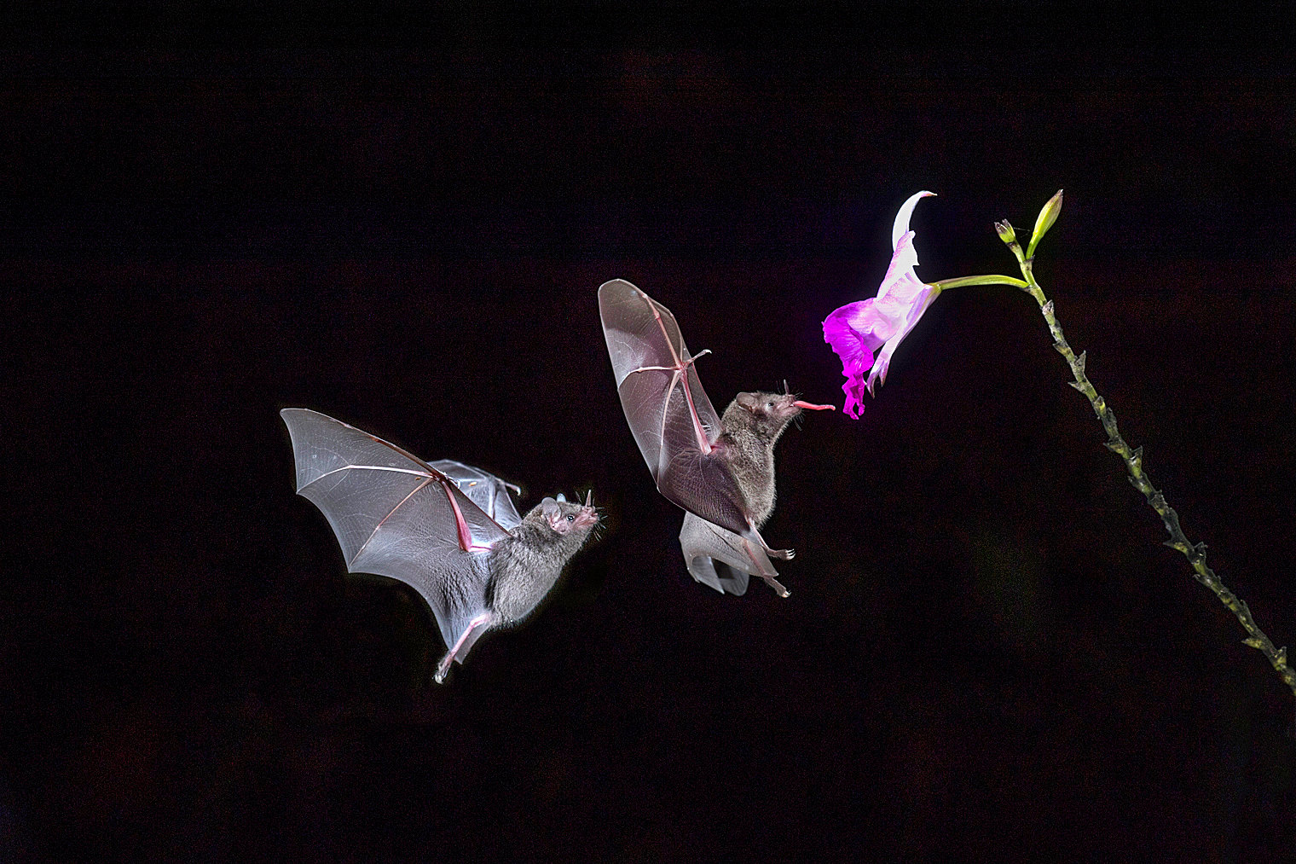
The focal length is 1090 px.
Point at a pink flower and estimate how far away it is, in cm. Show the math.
Location: (880, 316)
Opposite edges: (847, 413), (932, 192)
Apparent size = √((932 − 847)² + (413 − 192)²) = 237 px
Physical size ≈ 7.2 cm
Depth = focal length × physical size ÷ apparent size = 1090 × 7.2 ÷ 237 = 33.1 cm
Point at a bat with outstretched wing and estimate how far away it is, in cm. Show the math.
Location: (697, 440)
Opposite edges: (617, 279), (783, 595)
Apparent size = √((783 − 617)² + (595 − 279)²) = 357 px
Physical size ≈ 12.2 cm
Depth = focal length × physical size ÷ apparent size = 1090 × 12.2 ÷ 357 = 37.2 cm
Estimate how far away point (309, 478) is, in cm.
39.4
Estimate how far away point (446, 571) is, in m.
0.389
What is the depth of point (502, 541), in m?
0.381
